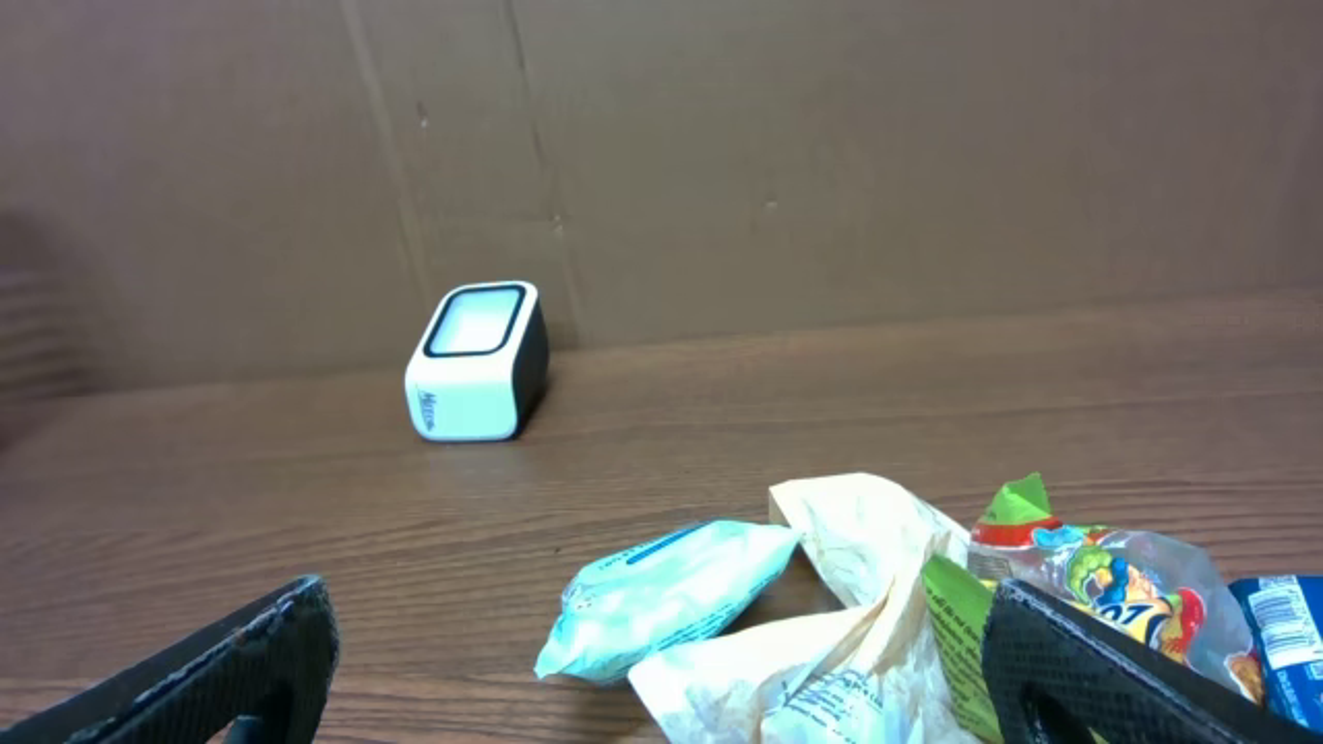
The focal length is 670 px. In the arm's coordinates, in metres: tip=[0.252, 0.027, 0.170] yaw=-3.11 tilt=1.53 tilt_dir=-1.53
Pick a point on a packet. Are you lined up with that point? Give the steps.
Packet: pixel (654, 598)
Going straight down, the gripper lands: below the image
Offset right in the image ≈ -0.022 m
Offset up in the image ≈ 0.142 m
Image right, in the arm's axes = (cos(yaw), sin(yaw)) = (cos(-3.11), sin(-3.11)) = (-1.000, -0.032)
Image up, in the arm's axes = (-sin(yaw), cos(yaw)) = (0.032, -1.000)
Move = offset right · image right + offset up · image up = -0.022 · (-1.000, -0.032) + 0.142 · (0.032, -1.000) = (0.027, -0.141) m
New position = tip + move = (0.252, 0.027) + (0.027, -0.141) = (0.279, -0.114) m
Length of the move = √(0.027² + (-0.141)²) = 0.144 m
Lined up (within 0.02 m)? 0.144 ≥ 0.02, so no
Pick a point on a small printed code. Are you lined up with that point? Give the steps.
Small printed code: pixel (1270, 610)
Going straight down, the gripper lands: below the image
Offset right in the image ≈ 0.213 m
Offset up in the image ≈ 0.116 m
Image right, in the arm's axes = (cos(yaw), sin(yaw)) = (cos(-3.11), sin(-3.11)) = (-1.000, -0.032)
Image up, in the arm's axes = (-sin(yaw), cos(yaw)) = (0.032, -1.000)
Move = offset right · image right + offset up · image up = 0.213 · (-1.000, -0.032) + 0.116 · (0.032, -1.000) = (-0.209, -0.123) m
New position = tip + move = (0.252, 0.027) + (-0.209, -0.123) = (0.043, -0.096) m
Length of the move = √((-0.209)² + (-0.123)²) = 0.243 m
Lined up (within 0.02 m)? 0.243 ≥ 0.02, so no
